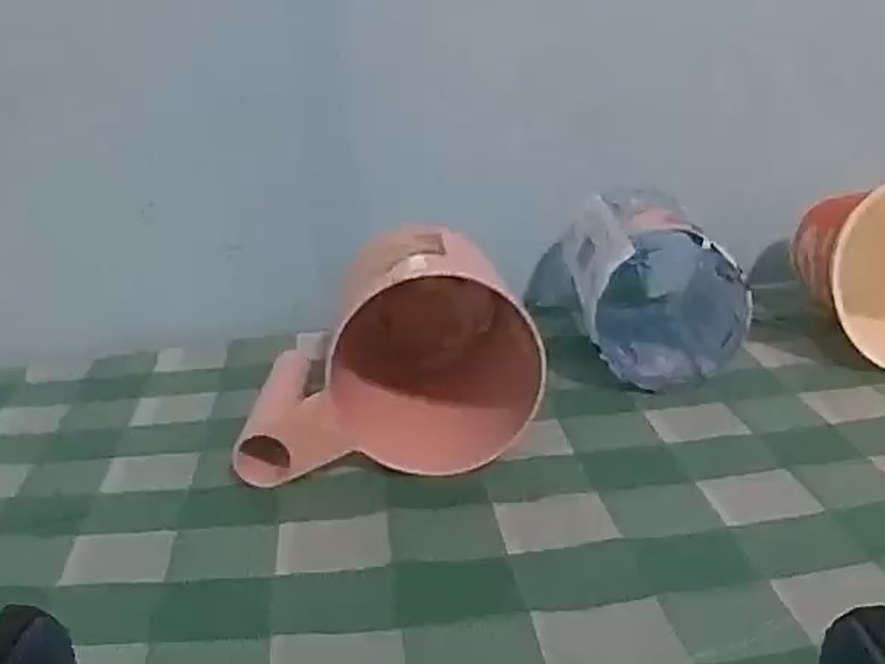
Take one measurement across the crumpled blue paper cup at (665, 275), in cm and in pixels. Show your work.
True size ~ 6.4 cm
Endpoints: (585, 332), (714, 241)
Size in the image = sqrt((714 - 585)**2 + (332 - 241)**2) = 158 px
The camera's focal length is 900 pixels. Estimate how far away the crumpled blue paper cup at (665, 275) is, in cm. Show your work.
Depth = focal length * true size / size in the image = 900 * 6.4 / 158 = 36.5 cm
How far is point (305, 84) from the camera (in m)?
0.43
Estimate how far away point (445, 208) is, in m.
0.46
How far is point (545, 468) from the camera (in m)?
0.31
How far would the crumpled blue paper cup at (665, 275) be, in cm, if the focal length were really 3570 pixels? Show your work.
Depth = focal length * true size / size in the image = 3570 * 6.4 / 158 = 144.6 cm
